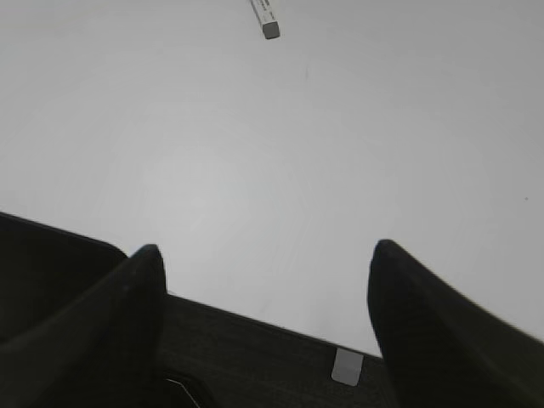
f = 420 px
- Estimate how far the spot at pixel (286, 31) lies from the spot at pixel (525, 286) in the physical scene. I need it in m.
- Just about 0.314 m.
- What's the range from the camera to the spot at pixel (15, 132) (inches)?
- It's 14.6 in away.
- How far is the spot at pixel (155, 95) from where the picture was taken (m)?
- Estimated at 0.390 m.
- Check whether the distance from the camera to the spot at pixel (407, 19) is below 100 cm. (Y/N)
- Y
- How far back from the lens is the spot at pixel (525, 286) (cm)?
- 32.0 cm from the camera.
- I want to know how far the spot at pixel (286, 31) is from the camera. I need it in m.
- It's about 0.428 m away.
